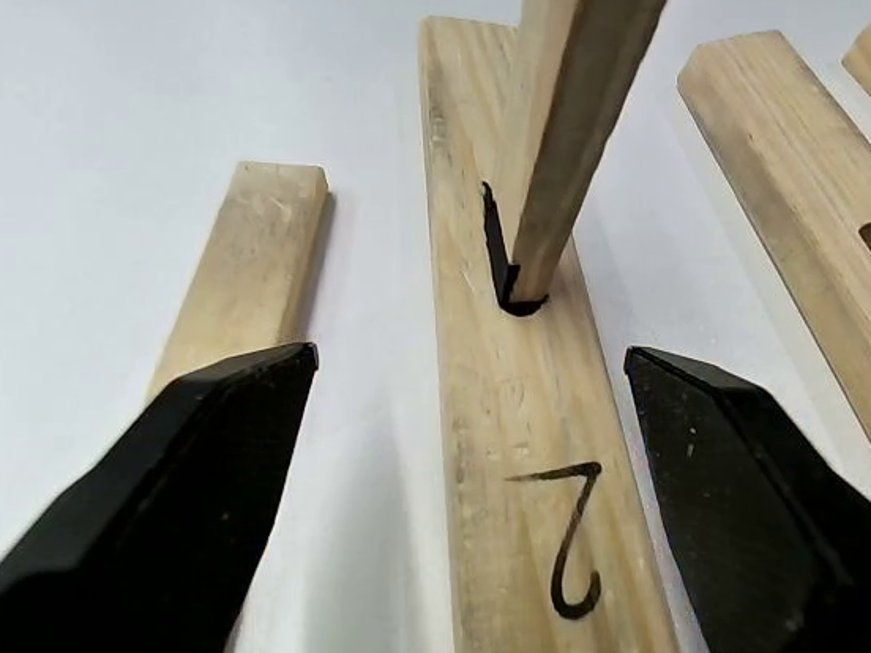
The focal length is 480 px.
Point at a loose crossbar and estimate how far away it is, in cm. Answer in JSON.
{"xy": [248, 276], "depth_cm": 12.2}
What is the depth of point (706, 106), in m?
0.177
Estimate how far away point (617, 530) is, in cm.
9.3
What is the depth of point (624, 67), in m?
0.062
